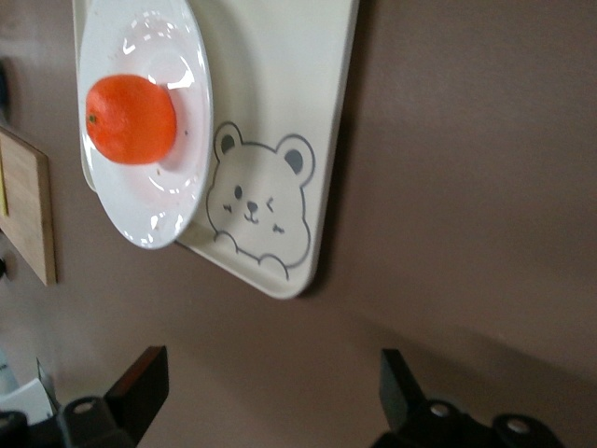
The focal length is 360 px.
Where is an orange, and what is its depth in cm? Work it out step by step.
Position in the image: (131, 117)
Opposite edges: (86, 119), (175, 119)
Apparent size = 175 - 86 = 89 px
True size ≈ 6.8 cm
Distance from the camera = focal length * true size / apparent size = 360 * 6.8 / 89 = 27.5 cm
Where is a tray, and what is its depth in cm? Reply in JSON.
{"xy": [278, 55], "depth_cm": 23.4}
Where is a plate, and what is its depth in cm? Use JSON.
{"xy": [150, 39], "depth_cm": 32.3}
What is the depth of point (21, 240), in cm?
70.8
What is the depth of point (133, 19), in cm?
33.0
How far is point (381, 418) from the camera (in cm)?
22.4
